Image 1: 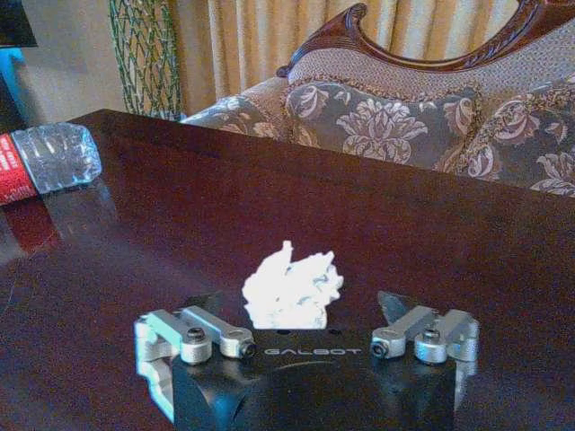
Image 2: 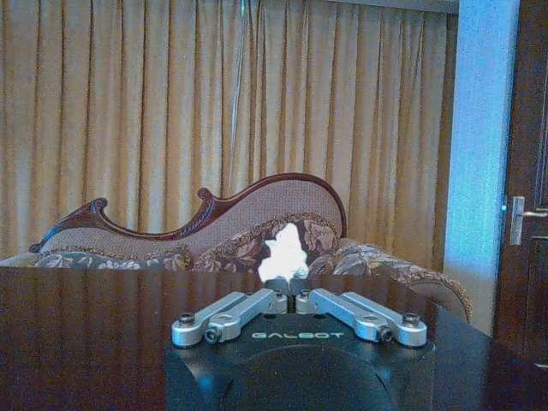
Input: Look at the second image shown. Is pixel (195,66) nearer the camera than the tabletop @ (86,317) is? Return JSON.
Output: {"estimate": false}
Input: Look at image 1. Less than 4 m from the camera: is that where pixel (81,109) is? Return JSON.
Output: {"estimate": true}
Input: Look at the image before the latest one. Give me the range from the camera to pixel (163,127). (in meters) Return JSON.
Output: {"estimate_m": 0.52}
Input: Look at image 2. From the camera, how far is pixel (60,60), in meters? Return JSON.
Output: {"estimate_m": 2.23}
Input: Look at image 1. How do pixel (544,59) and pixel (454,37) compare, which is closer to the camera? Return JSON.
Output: {"estimate": "pixel (544,59)"}
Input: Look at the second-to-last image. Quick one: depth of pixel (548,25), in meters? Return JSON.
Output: {"estimate_m": 1.17}
